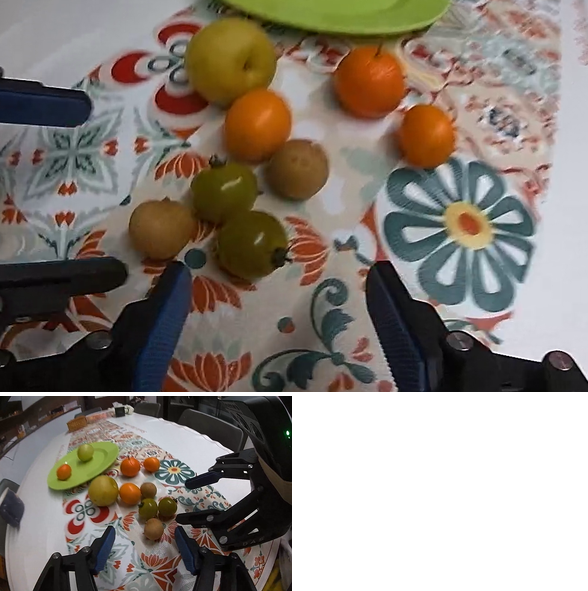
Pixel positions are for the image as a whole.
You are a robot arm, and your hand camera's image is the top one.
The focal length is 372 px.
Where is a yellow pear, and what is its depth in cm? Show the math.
Position in the image: (230, 61)
Edge pixels: (189, 80), (270, 38)
Apparent span = sqrt((270 - 189)^2 + (80 - 38)^2) = 91 px
Physical span: about 4.8 cm
Distance = focal length * physical span / apparent span = 372 * 4.8 / 91 = 19.6 cm
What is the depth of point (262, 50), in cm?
18.5
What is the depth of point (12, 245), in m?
0.155
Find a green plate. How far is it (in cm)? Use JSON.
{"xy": [393, 6], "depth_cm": 27.1}
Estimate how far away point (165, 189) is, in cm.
17.9
